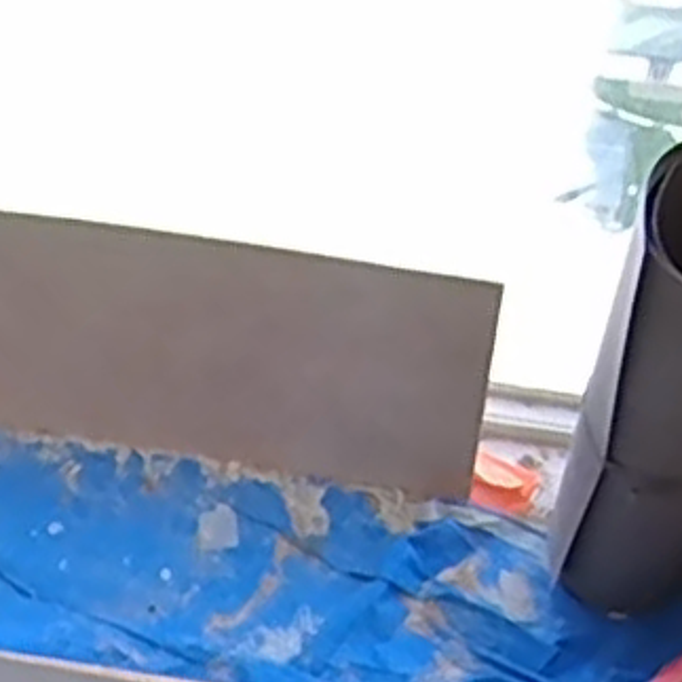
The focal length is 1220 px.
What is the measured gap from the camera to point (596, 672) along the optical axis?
1475 millimetres

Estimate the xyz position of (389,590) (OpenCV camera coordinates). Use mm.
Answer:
(62, 321, 1577)

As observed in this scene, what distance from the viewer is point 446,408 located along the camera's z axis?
5.333 feet

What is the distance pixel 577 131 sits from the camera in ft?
4.735

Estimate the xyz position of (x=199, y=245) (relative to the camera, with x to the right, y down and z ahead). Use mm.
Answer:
(-177, -119, 1531)

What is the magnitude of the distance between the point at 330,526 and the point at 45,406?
446 millimetres

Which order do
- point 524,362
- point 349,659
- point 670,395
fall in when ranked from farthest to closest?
point 524,362 → point 349,659 → point 670,395

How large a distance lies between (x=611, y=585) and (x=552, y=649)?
0.107m

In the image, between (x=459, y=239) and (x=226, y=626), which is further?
(x=459, y=239)

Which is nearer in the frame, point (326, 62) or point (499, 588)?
point (499, 588)

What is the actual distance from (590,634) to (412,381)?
38.7 cm

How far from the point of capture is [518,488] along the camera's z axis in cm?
166.4

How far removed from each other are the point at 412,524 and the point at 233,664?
0.301 meters

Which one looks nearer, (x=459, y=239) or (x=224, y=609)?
(x=224, y=609)

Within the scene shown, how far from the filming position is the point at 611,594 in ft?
5.050

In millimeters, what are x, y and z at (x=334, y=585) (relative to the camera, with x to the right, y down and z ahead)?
(-8, 317, 1579)

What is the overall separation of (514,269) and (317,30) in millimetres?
449

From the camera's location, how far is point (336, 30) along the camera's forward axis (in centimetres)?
171.9

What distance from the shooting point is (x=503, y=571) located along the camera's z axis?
5.253 ft

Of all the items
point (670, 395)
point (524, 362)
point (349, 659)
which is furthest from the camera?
point (524, 362)

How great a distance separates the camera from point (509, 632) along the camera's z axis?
154.9 centimetres

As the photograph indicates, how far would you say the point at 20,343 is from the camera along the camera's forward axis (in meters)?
1.641

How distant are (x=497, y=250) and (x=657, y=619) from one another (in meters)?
0.516
